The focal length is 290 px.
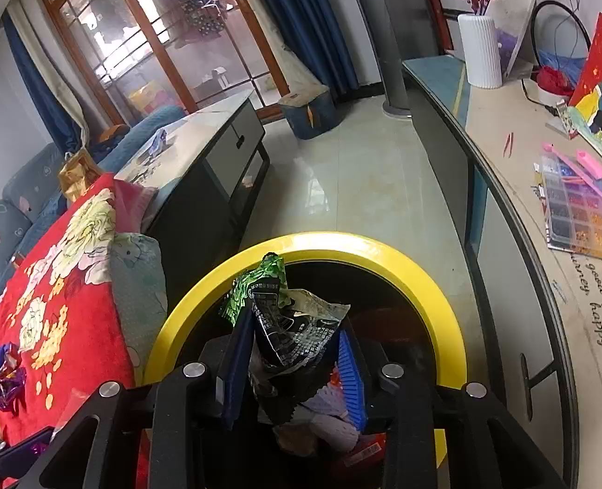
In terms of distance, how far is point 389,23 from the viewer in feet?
3.425

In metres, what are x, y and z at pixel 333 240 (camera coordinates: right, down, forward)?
(0.030, -0.004, 0.262)

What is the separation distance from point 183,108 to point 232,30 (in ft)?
2.563

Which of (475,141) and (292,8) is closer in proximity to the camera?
(475,141)

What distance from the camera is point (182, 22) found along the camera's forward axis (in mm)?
1582

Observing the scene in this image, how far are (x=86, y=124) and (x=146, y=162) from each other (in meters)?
1.661

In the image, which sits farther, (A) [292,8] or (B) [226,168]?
(A) [292,8]

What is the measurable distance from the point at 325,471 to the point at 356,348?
0.335m

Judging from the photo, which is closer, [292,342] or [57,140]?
[292,342]

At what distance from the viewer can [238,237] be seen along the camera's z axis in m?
1.137

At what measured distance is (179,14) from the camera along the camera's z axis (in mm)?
1527

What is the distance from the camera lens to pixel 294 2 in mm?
1191

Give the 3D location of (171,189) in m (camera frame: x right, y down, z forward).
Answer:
(-0.369, -0.158, 0.743)

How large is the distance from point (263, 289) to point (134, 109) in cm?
284.5

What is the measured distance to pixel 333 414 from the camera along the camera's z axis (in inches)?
13.06

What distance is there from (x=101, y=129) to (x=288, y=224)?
2276 mm

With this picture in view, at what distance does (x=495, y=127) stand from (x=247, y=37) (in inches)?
77.21

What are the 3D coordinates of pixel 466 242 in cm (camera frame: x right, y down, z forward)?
(40.2, -0.5, 61.1)

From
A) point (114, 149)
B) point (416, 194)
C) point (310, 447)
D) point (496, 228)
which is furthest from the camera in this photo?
point (114, 149)

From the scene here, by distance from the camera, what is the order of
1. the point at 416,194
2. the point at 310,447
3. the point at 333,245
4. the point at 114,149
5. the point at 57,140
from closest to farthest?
the point at 333,245, the point at 310,447, the point at 416,194, the point at 114,149, the point at 57,140

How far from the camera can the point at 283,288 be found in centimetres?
12.8

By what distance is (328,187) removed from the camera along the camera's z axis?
1.213 meters

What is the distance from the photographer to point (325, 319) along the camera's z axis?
11.1 centimetres
